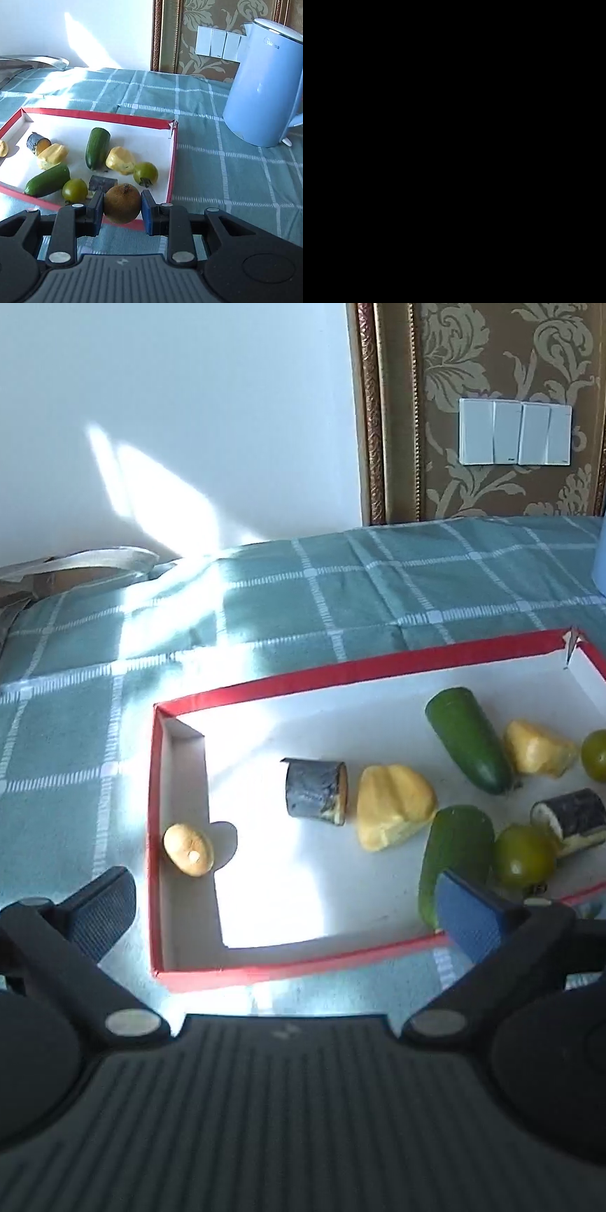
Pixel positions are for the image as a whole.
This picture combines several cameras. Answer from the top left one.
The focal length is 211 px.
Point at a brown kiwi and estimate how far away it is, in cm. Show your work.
Pixel: (122, 203)
Edges: (122, 183), (122, 224)
Span in the image = 224 − 183 = 41 px
True span ≈ 2.7 cm
Depth = focal length × true span ÷ span in the image = 211 × 2.7 ÷ 41 = 13.9 cm
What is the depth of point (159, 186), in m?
0.29
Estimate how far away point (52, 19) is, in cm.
64.7
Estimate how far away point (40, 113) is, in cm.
40.4
